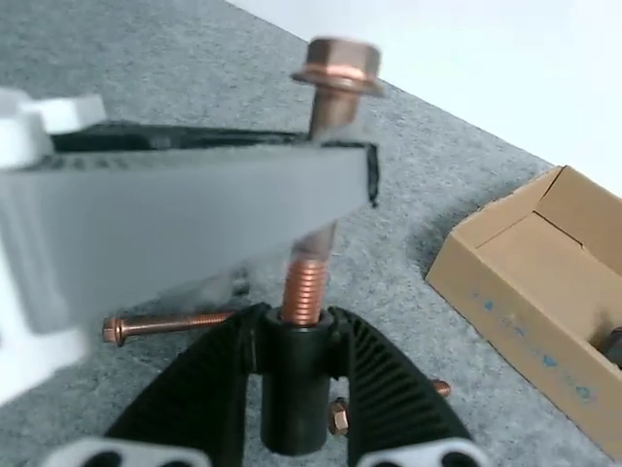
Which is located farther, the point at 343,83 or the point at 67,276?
the point at 343,83

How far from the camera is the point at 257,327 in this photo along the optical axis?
11.6cm

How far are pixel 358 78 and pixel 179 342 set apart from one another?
20.1cm

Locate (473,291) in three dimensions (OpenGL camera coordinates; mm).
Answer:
(98, -37, -284)

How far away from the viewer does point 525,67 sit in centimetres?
43.1

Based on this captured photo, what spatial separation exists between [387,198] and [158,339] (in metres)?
0.214

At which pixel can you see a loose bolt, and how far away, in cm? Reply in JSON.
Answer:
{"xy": [166, 324], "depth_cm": 25.3}

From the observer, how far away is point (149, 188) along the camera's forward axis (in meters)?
0.067

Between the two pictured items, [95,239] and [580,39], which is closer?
[95,239]

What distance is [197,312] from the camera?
0.265 metres

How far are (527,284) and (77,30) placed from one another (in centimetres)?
52.4

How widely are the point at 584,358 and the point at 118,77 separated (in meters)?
0.452

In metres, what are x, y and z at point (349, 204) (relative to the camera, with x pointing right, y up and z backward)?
(0.006, 0.007, -0.104)

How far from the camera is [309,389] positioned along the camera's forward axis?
4.60 inches

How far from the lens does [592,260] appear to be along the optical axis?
1.188ft

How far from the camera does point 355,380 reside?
0.318ft

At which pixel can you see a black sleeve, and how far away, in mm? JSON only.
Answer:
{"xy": [292, 395], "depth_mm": 116}

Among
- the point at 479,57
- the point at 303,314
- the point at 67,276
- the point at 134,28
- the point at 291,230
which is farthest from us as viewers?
the point at 134,28

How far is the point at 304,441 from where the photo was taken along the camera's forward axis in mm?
120
